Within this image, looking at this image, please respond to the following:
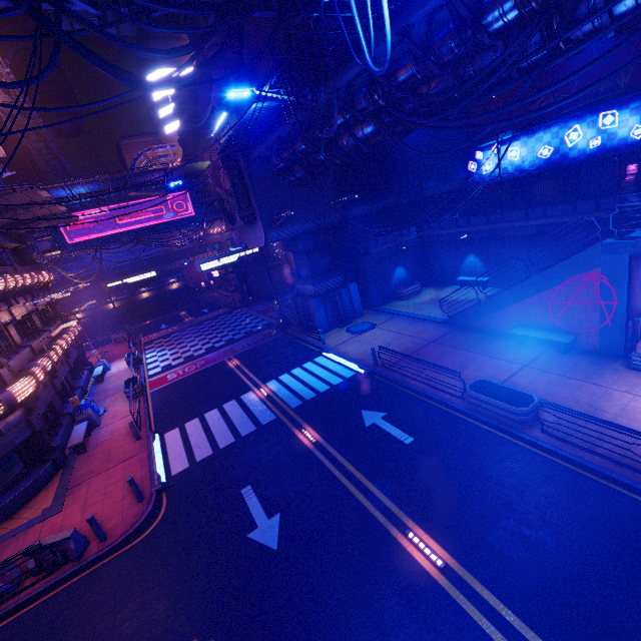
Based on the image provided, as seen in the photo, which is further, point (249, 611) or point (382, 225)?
point (382, 225)

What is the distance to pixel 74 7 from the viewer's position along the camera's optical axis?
739cm

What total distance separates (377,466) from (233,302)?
33.0 meters

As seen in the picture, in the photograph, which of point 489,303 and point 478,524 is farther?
point 489,303

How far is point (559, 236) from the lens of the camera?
1858cm

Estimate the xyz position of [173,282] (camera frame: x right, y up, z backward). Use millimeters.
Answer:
(-27440, 7024, -59938)

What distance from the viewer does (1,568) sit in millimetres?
9320

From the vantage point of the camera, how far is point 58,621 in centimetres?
873

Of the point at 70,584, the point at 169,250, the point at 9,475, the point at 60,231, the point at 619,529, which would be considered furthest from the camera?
the point at 169,250

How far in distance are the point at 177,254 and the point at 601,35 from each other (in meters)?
63.3

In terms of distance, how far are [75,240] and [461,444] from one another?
3730 cm

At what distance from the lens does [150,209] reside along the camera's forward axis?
33781mm

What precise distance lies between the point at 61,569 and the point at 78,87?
95043mm

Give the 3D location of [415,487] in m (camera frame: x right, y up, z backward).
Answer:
(2.90, -5.11, -9.82)

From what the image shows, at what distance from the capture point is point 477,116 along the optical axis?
921 cm

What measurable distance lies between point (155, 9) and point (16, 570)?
16.5m

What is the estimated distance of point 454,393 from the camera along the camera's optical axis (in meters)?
13.3

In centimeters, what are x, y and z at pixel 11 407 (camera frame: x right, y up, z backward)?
(-1276, -358, -1323)

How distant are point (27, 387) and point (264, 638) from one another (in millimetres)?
14327

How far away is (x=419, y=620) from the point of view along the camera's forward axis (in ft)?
22.3

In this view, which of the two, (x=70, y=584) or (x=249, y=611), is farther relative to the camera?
(x=70, y=584)

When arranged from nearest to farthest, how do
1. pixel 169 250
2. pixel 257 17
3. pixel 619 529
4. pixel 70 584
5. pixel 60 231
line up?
1. pixel 619 529
2. pixel 70 584
3. pixel 257 17
4. pixel 60 231
5. pixel 169 250

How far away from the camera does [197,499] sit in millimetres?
11641
